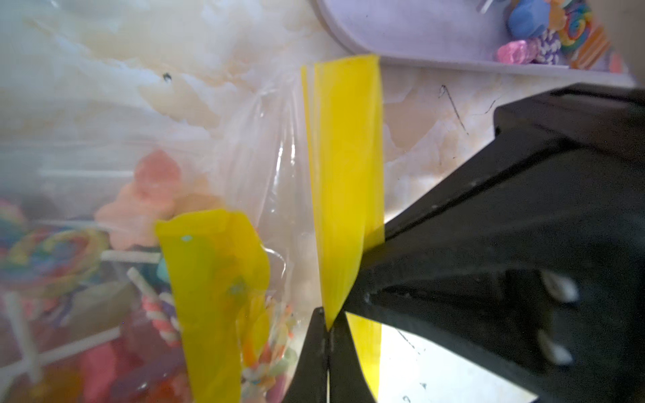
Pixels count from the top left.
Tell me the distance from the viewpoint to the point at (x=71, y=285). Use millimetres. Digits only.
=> 82
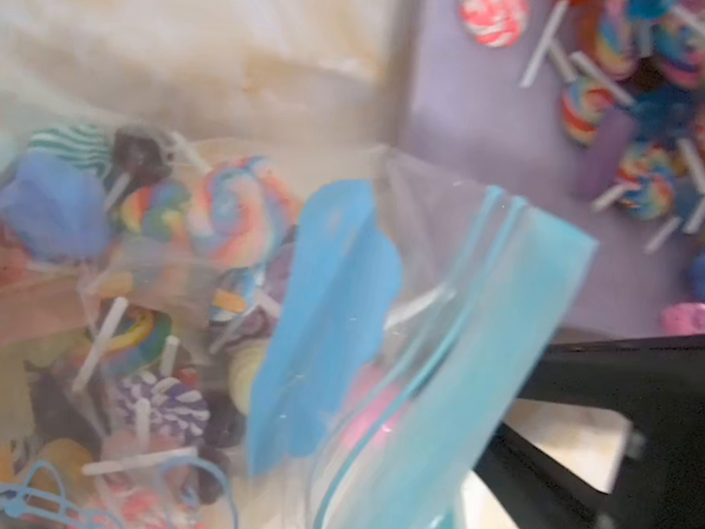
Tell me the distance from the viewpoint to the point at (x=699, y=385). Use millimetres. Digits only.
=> 121
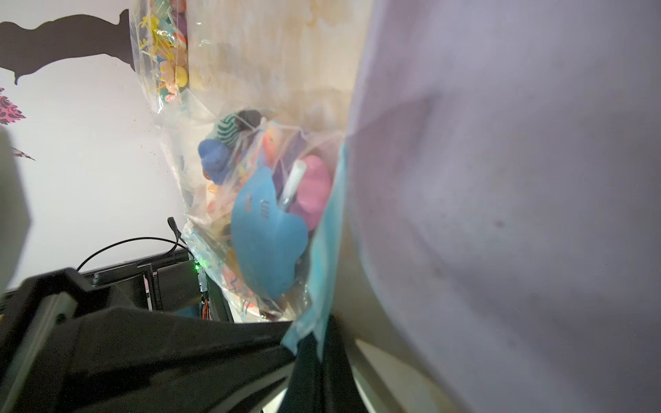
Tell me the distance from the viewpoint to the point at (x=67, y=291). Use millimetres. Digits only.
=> 94
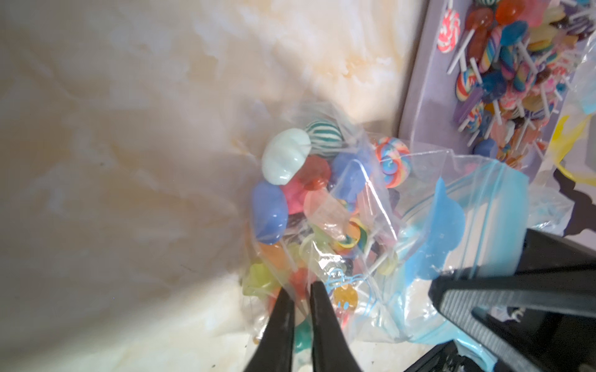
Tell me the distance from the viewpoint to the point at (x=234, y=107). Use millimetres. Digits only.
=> 83
